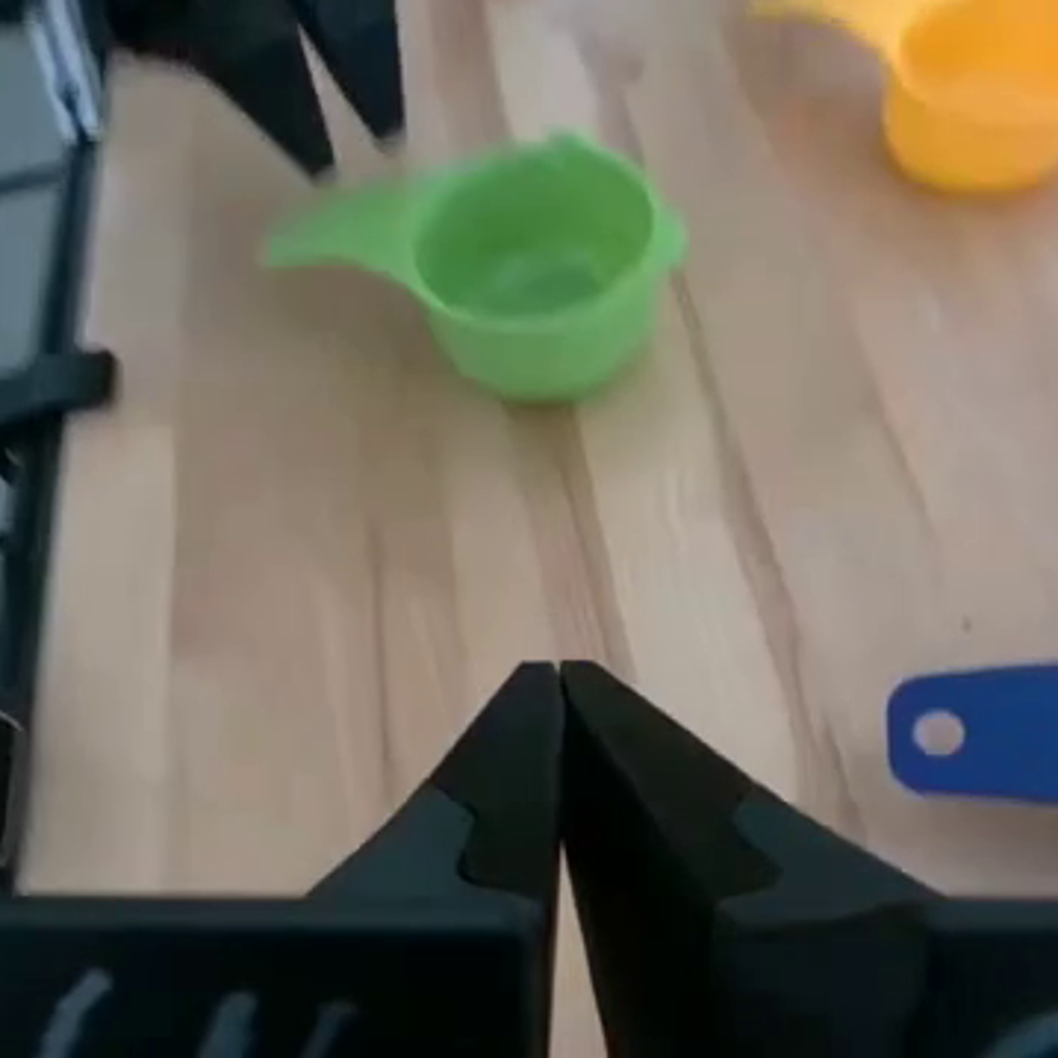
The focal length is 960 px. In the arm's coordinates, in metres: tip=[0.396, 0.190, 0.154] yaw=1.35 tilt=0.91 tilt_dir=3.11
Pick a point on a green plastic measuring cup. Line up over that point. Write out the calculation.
Green plastic measuring cup: pixel (529, 237)
Spot straight below the gripper: (651, 908)
Error right in the image ≈ -0.018 m
Error up in the image ≈ 0.207 m
Image right, in the arm's axes = (cos(yaw), sin(yaw)) = (cos(1.35), sin(1.35)) = (0.219, 0.976)
Image up, in the arm's axes = (-sin(yaw), cos(yaw)) = (-0.976, 0.219)
Move = error right × image right + error up × image up = -0.018 × (0.219, 0.976) + 0.207 × (-0.976, 0.219) = (-0.206, 0.028) m
Goal = tip + move = (0.396, 0.190) + (-0.206, 0.028) = (0.190, 0.218) m
Length of the move = √((-0.206)² + 0.028²) = 0.208 m
Already lined up (within 0.02 m)? 0.208 ≥ 0.02, so no
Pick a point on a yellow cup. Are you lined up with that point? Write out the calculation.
Yellow cup: pixel (1015, 72)
Spot straight below the gripper: (651, 908)
Error right in the image ≈ 0.144 m
Error up in the image ≈ 0.245 m
Image right, in the arm's axes = (cos(yaw), sin(yaw)) = (cos(1.35), sin(1.35)) = (0.219, 0.976)
Image up, in the arm's axes = (-sin(yaw), cos(yaw)) = (-0.976, 0.219)
Move = error right × image right + error up × image up = 0.144 × (0.219, 0.976) + 0.245 × (-0.976, 0.219) = (-0.208, 0.194) m
Goal = tip + move = (0.396, 0.190) + (-0.208, 0.194) = (0.188, 0.384) m
Length of the move = √((-0.208)² + 0.194²) = 0.284 m
Lined up (within 0.02 m)? 0.284 ≥ 0.02, so no
